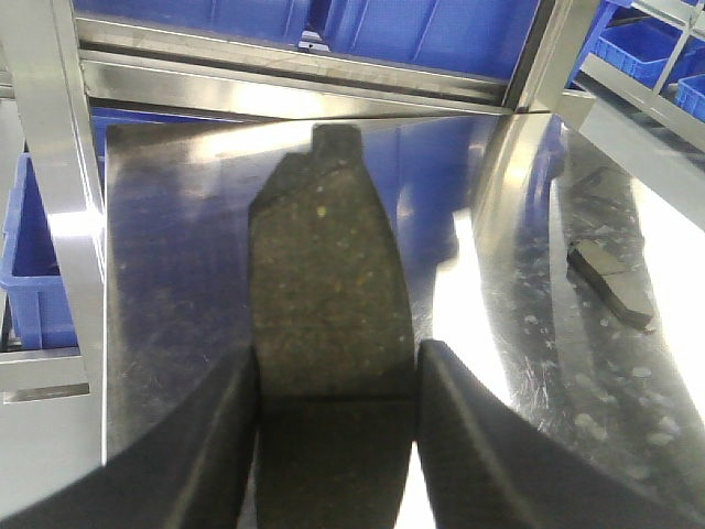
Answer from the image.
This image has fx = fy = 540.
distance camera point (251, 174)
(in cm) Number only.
56.4
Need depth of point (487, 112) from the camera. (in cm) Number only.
78.3
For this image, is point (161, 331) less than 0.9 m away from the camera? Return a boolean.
True
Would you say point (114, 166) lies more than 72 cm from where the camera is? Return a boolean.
False
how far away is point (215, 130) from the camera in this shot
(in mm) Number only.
622
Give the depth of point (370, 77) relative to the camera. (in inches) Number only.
28.6
